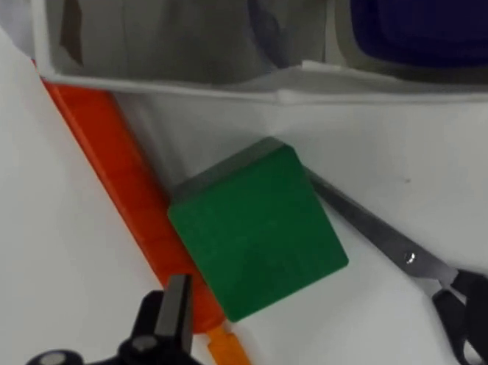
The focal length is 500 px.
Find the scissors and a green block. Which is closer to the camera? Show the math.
Scissors: at (446, 283), depth ≈ 23.6 cm
Green block: at (246, 214), depth ≈ 17.7 cm
Comparison: 17.7 < 23.6
Answer: green block
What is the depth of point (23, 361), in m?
0.24
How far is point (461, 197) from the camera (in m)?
0.23
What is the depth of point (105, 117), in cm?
20.0
